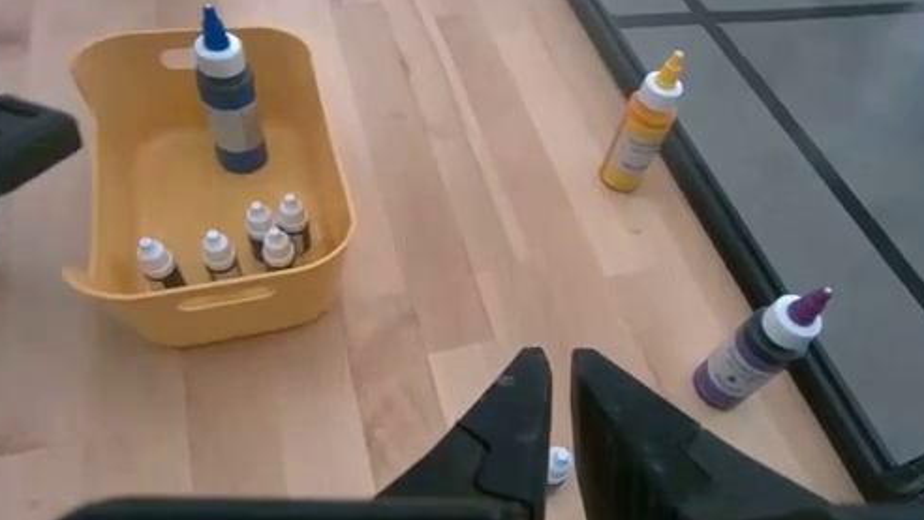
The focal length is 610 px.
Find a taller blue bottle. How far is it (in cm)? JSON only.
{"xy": [224, 72], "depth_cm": 37.1}
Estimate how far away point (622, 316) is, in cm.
42.6
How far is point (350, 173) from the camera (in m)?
0.456
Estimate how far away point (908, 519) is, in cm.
3.5
